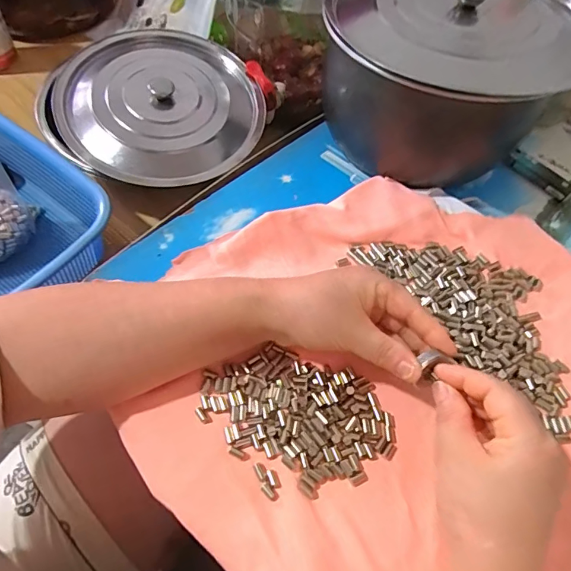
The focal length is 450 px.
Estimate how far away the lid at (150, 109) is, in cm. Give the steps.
Edge pixels: (35, 111), (266, 111)
Actual size ≈ 25.3 cm
Size in pixels = 266 - 35 = 231 px
Distance from the camera = focal length × actual size / size in pixels = 450 × 25.3 / 231 = 49.3 cm
